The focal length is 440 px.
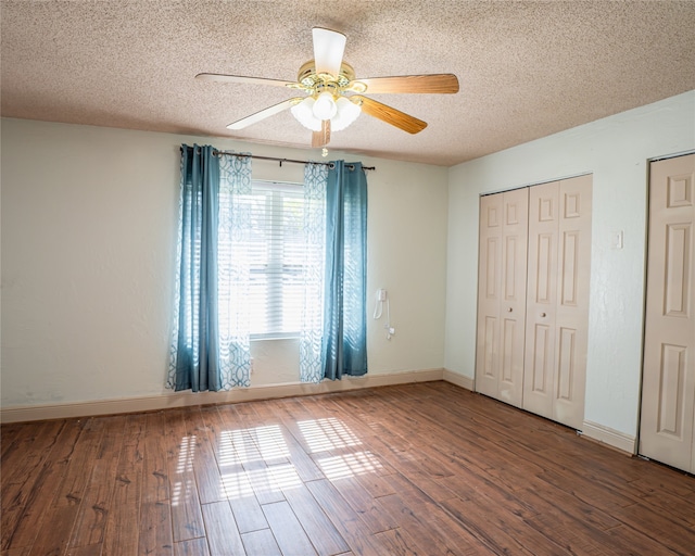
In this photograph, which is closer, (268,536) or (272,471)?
(268,536)

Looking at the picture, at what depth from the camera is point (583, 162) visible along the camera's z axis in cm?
353

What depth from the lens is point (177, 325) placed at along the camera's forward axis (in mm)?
3934

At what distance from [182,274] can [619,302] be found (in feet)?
11.6

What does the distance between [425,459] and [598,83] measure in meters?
2.68

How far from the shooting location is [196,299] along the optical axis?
12.9ft

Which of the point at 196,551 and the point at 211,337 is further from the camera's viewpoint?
the point at 211,337

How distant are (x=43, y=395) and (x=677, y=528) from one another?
4448 mm

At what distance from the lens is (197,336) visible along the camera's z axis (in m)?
3.94

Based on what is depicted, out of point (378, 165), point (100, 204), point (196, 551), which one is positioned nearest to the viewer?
point (196, 551)

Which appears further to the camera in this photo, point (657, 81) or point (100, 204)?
point (100, 204)

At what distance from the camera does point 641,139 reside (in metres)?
3.11

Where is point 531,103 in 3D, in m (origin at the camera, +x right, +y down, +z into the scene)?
(1.29, -1.22, 3.08)

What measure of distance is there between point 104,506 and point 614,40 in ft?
11.8

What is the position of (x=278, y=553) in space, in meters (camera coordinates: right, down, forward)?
(-0.32, 1.26, 2.02)

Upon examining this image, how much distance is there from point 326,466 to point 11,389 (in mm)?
2701

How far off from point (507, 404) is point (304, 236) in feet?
8.48

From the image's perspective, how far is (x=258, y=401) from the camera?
4273 millimetres

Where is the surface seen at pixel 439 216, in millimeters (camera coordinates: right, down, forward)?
(1078, -721, 5160)

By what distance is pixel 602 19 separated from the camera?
2.00 metres

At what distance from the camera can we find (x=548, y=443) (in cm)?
334

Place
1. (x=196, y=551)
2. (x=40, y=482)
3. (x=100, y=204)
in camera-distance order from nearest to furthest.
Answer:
(x=196, y=551) → (x=40, y=482) → (x=100, y=204)

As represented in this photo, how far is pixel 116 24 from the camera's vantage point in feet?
7.04
